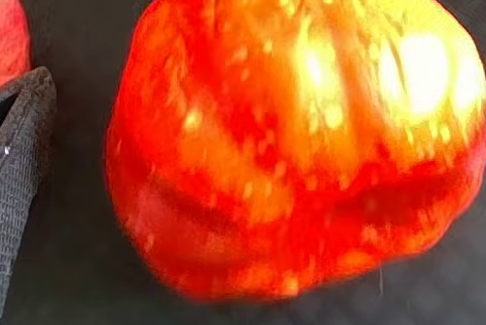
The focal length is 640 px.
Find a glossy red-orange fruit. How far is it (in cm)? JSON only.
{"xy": [299, 130], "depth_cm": 9.9}
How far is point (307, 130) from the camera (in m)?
0.10
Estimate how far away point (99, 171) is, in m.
0.17
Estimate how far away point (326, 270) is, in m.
0.13
